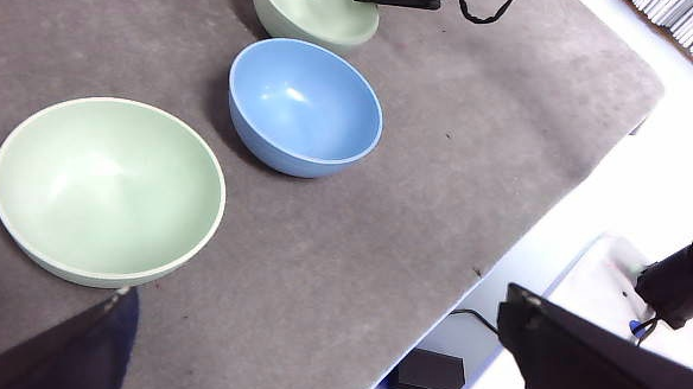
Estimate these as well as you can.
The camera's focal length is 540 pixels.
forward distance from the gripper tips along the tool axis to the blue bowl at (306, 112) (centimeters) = 40
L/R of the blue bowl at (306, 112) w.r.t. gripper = left
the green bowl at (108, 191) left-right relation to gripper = left
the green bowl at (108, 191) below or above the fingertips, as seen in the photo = above
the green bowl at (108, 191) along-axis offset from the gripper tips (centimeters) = 25
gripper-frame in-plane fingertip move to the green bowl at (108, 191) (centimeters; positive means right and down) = (-15, 6)
